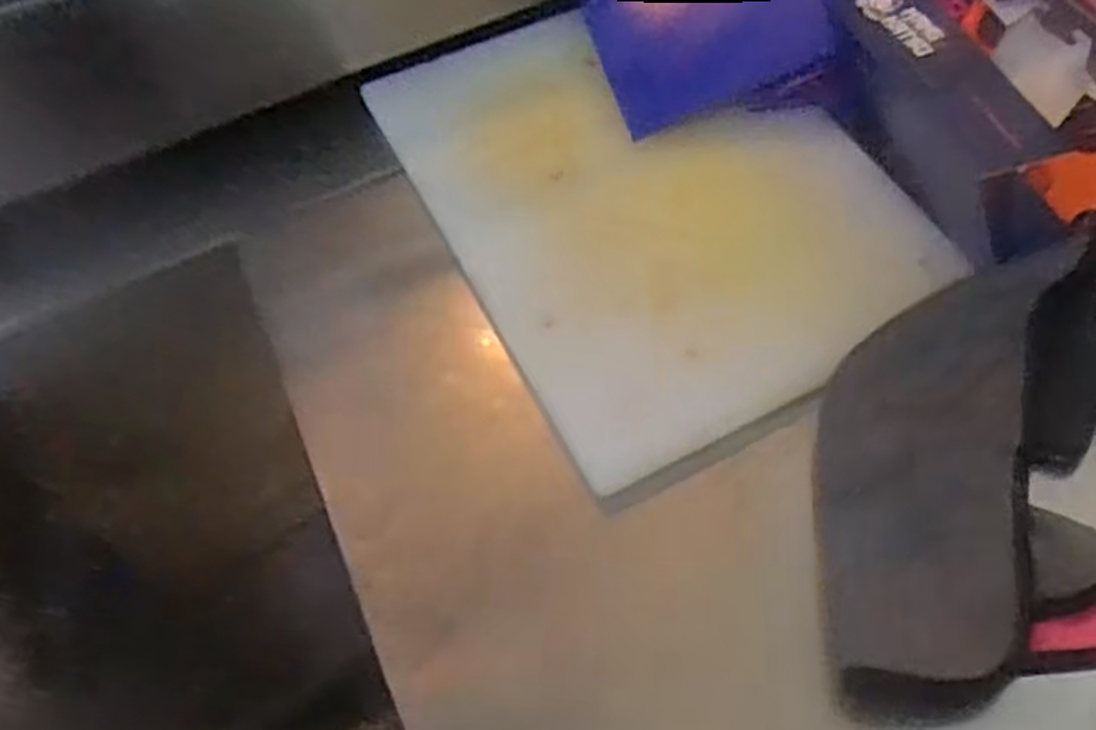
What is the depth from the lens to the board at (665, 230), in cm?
62.9
